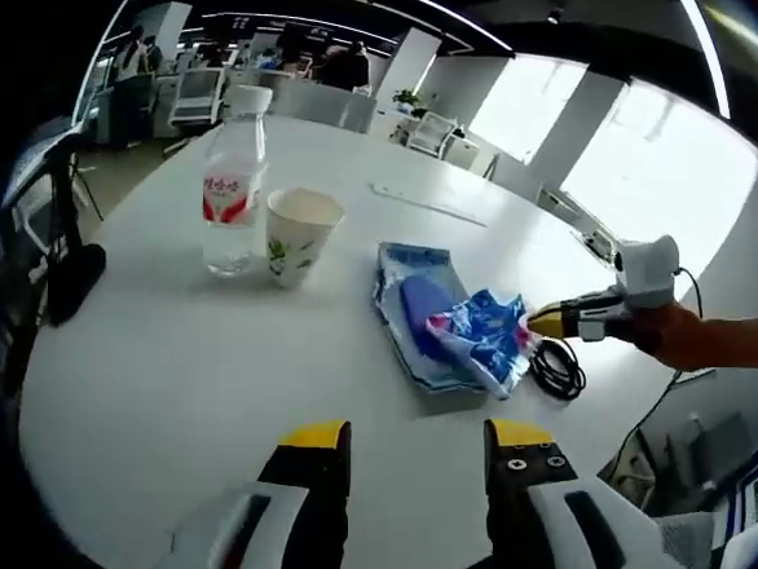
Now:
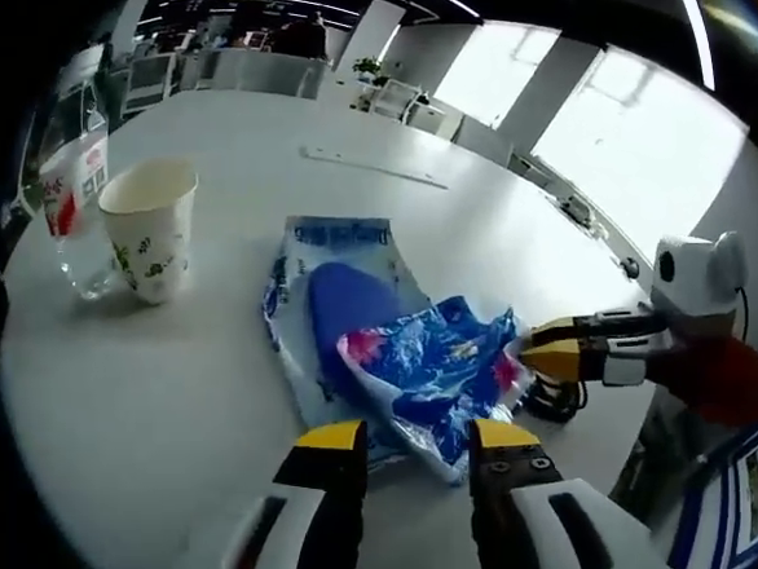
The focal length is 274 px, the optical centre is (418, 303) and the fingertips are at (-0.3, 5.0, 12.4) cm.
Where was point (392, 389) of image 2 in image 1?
[468, 343]
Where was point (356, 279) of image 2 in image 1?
[430, 288]
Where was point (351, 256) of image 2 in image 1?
[425, 272]
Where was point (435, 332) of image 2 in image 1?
[475, 314]
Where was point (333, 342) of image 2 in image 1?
[421, 322]
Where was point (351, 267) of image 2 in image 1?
[426, 280]
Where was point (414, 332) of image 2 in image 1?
[463, 314]
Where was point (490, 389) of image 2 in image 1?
[513, 347]
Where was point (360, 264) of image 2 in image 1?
[431, 278]
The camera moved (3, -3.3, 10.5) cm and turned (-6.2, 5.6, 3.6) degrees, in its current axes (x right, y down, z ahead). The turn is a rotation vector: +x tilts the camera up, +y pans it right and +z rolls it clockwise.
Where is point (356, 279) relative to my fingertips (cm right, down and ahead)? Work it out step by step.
In image 1: (430, 288)
Lens distortion: small
Without the rotation = (430, 288) rotated by (6.2, -5.6, -3.6) degrees = (401, 258)
Shift in x = 401 - 356 = 45 px
Pixels from centre = 401 - 418 = -17 px
Depth = (focal length * move right - pixels from centre * move ahead) / shift = (274 * 3 - (-17) * 10.5) / 45 = (822 - (-178.5)) / 45 = 1000.5 / 45 = 22.2 cm
Right of the camera = (x - centre x) * depth / focal length = (356 - 418) * 22.2 / 274 = -5.0 cm
Down from the camera = (y - centre y) * depth / focal length = (279 - 303) * 22.2 / 274 = -1.9 cm
Offset = (right, down, depth) - fingertips = (-5.0, -1.9, 22.2) - (-0.3, 5.0, 12.4) = (-4.7, -6.9, 9.8) cm
Between the fingers? no
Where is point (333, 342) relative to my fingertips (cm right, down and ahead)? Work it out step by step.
In image 1: (421, 322)
Lens distortion: too large to triangulate
Depth by eye: about 16.9 cm
Right of the camera: about -5.5 cm
Down from the camera: about 2.5 cm
Offset = (right, down, depth) - fingertips = (-5.5, 2.5, 16.9) - (-0.3, 5.0, 12.4) = (-5.2, -2.5, 4.5) cm
Between the fingers? no
